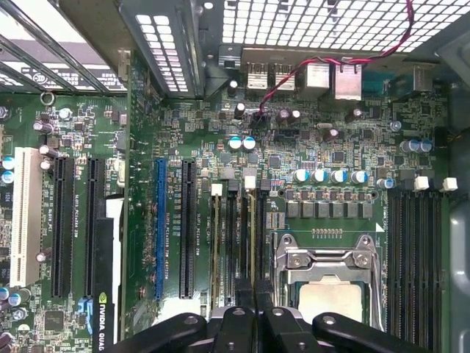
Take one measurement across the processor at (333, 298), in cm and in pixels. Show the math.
Actual span ≈ 4.3 cm
Opposite edges: (299, 299), (361, 298)
Span in the image = √((361 - 299)² + (299 - 298)²) = 62 px
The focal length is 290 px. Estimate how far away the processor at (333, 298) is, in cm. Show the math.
Distance = focal length × actual span / span in the image = 290 × 4.3 / 62 = 20.1 cm
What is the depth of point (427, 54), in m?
0.169
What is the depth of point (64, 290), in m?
0.187
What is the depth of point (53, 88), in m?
0.186
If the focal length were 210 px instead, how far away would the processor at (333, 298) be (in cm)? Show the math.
Distance = focal length × actual span / span in the image = 210 × 4.3 / 62 = 14.6 cm
